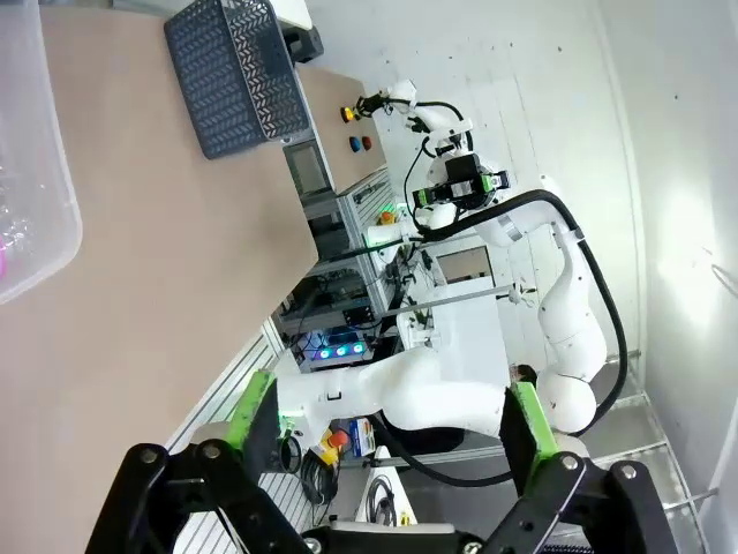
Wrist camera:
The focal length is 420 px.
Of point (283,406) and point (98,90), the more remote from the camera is point (283,406).
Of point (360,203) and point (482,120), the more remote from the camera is point (482,120).
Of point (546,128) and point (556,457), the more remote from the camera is point (546,128).
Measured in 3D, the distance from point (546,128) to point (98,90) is 3.48 m.
